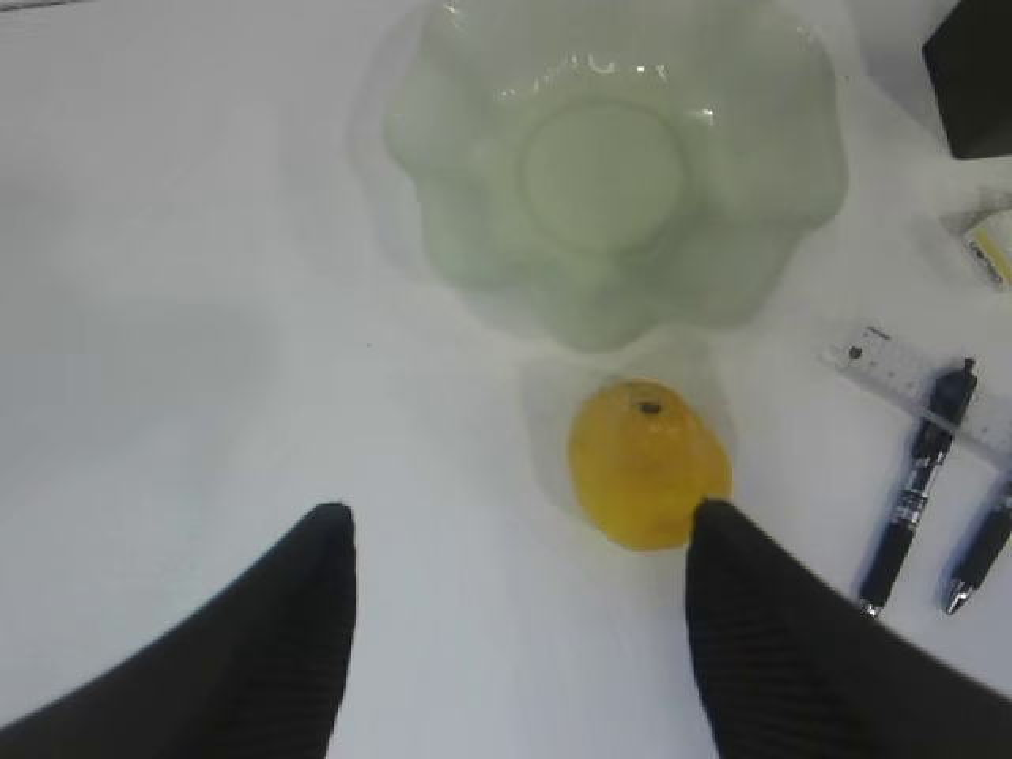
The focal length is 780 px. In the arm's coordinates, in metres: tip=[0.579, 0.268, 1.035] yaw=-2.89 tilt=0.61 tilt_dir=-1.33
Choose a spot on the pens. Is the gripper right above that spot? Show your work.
Pens: at (919, 475)
Spot straight below the gripper: (504, 552)
Gap right in the image ≈ 0.198 m
Gap up in the image ≈ 0.040 m
Image right, in the arm's axes = (cos(yaw), sin(yaw)) = (cos(-2.89), sin(-2.89)) = (-0.969, -0.249)
Image up, in the arm's axes = (-sin(yaw), cos(yaw)) = (0.249, -0.969)
Move = gap right × image right + gap up × image up = 0.198 × (-0.969, -0.249) + 0.040 × (0.249, -0.969) = (-0.182, -0.088) m
Goal = tip + move = (0.579, 0.268) + (-0.182, -0.088) = (0.397, 0.180) m
Length of the move = √((-0.182)² + (-0.088)²) = 0.202 m
Lined up (within 0.02 m)? 0.202 ≥ 0.02, so no
